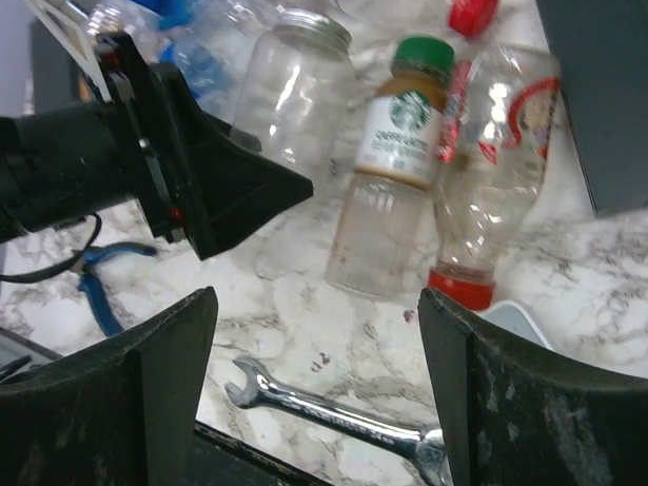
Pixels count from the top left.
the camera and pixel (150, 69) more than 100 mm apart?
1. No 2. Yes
2
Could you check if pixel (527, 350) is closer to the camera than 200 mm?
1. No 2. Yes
2
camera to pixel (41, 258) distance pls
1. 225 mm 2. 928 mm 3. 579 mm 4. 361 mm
3
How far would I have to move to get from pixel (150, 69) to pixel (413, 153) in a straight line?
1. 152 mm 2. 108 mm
1
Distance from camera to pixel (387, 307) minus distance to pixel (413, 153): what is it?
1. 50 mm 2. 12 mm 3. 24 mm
1
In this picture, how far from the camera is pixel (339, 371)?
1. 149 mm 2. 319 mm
2
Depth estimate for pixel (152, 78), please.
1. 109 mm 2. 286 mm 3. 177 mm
3
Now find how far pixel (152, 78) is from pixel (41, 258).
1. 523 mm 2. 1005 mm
1
